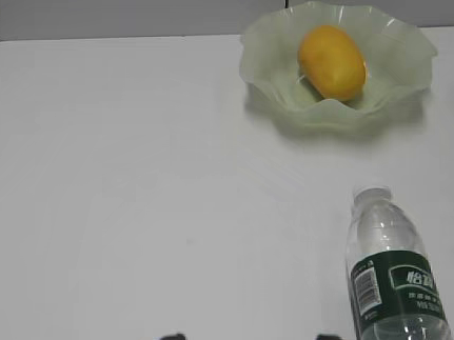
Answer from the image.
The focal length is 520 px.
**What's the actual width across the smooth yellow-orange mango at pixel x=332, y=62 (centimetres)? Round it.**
About 6 cm across.

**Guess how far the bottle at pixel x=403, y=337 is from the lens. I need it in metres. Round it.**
Depth: 0.34 m.

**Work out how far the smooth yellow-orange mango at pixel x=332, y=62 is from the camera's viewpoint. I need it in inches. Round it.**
22 in from the camera.

